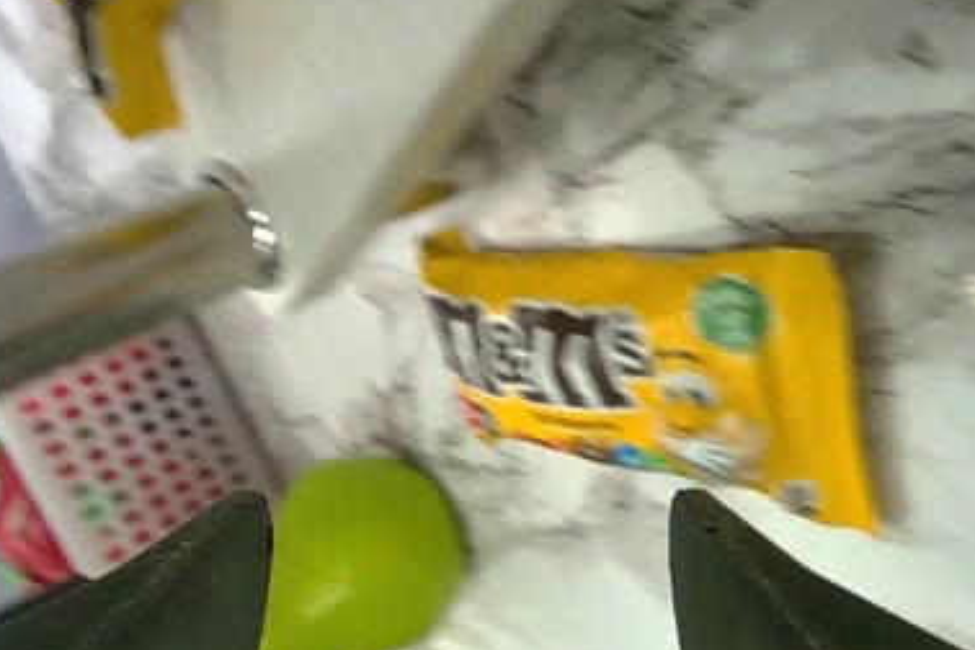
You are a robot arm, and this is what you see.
Q: Reading the photo row by row from the top, which of the yellow packet at pixel <697, 364> or the green fruit at pixel <364, 550> would you reach first?
A: the yellow packet
Q: Sweeping your eyes across the image from right to left, which do you reach first, the green fruit at pixel <364, 550> or the yellow packet at pixel <697, 364>?
A: the yellow packet
Q: In the camera view, does sliding the yellow packet at pixel <697, 364> toward the green fruit at pixel <364, 550> mean moving it left or right?
A: left
Q: Suppose the yellow packet at pixel <697, 364> and the green fruit at pixel <364, 550> traded spots. Would the yellow packet at pixel <697, 364> then be nearer the camera than the green fruit at pixel <364, 550>?
A: no
